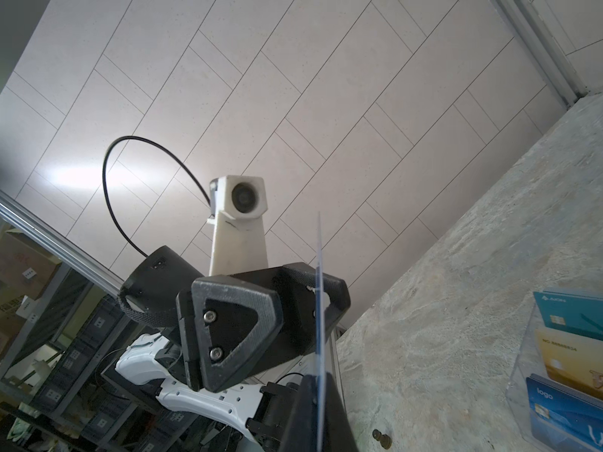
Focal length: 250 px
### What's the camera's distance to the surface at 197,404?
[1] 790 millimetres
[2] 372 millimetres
[2] 372 millimetres

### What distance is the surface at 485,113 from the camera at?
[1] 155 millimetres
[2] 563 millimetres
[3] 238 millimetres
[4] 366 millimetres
[2] 563 millimetres

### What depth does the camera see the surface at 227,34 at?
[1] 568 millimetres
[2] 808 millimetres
[1] 568 millimetres

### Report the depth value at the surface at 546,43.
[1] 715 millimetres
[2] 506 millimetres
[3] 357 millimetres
[2] 506 millimetres

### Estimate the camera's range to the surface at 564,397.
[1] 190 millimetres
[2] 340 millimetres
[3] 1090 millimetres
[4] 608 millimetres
[1] 190 millimetres

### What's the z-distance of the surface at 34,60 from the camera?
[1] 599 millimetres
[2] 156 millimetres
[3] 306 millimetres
[1] 599 millimetres

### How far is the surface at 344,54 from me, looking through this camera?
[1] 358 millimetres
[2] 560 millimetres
[2] 560 millimetres

